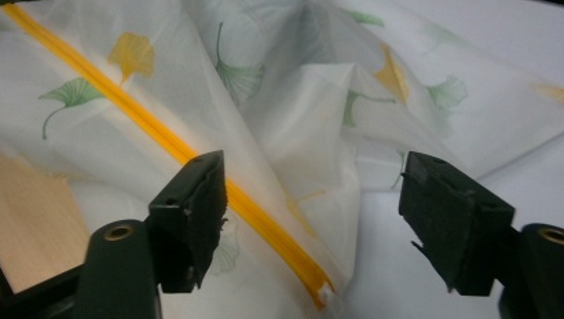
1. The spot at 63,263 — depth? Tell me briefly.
Roughly 8.6 in from the viewpoint.
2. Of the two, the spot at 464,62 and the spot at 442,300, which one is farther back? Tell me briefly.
It would be the spot at 464,62.
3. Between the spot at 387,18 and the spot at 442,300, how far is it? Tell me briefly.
About 12.2 in.
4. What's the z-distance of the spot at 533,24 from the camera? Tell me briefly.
Depth: 12.7 in.
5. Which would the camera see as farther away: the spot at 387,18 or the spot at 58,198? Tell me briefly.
That would be the spot at 387,18.
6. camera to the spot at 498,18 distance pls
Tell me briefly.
13.2 in, roughly.
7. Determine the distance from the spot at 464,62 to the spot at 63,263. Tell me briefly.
They're about 15.4 in apart.
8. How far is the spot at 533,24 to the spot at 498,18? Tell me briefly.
Just about 1.3 in.
